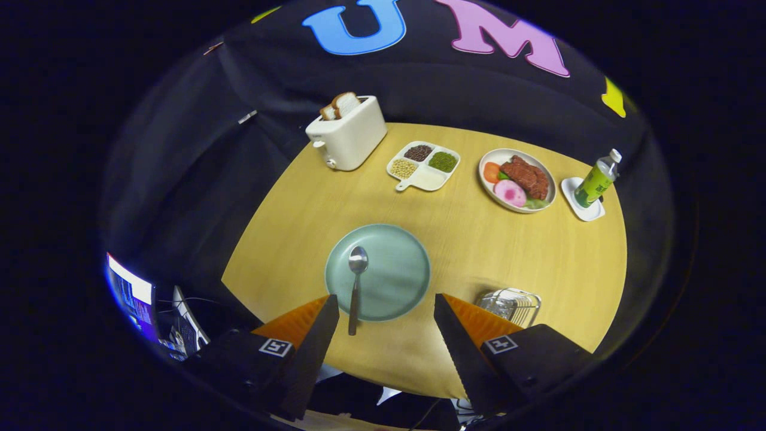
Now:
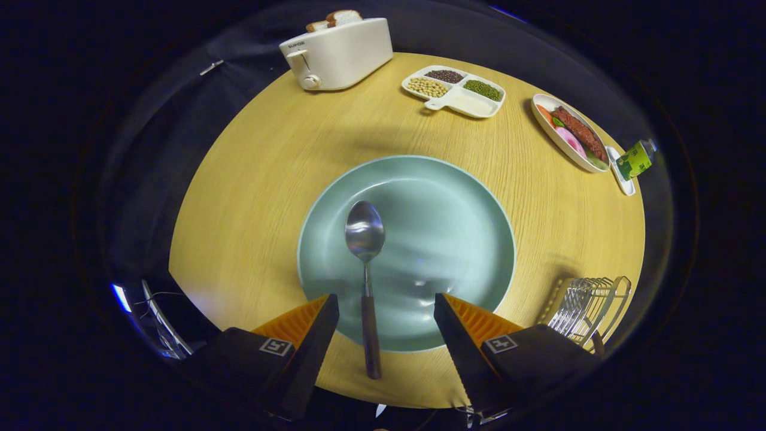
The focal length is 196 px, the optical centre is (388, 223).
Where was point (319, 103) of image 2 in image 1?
[338, 179]
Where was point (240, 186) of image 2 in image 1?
[289, 232]
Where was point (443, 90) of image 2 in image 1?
[412, 170]
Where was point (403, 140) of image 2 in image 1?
[383, 212]
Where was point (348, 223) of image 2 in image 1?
[350, 256]
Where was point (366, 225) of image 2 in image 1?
[359, 257]
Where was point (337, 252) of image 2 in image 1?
[343, 271]
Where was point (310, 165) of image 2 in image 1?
[333, 225]
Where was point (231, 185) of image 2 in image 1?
[282, 231]
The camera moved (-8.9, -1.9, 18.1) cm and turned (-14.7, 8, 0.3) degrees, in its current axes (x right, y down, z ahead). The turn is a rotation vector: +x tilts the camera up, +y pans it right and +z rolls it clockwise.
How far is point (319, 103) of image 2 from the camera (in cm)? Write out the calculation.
Same point in image 1: (338, 179)
Lens distortion: too large to triangulate
Depth ~ 27.0 cm
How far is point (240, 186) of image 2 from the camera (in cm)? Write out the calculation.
Same point in image 1: (289, 232)
Lens distortion: too large to triangulate
Depth ~ 23.5 cm
